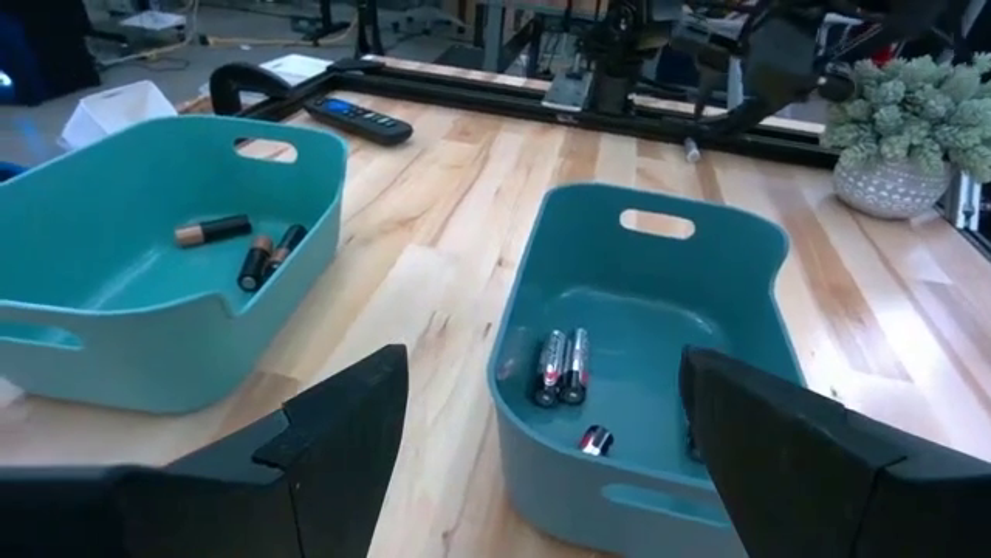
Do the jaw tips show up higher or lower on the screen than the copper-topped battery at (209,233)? Lower
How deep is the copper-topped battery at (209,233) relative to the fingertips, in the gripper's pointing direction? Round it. Approx. 10 in
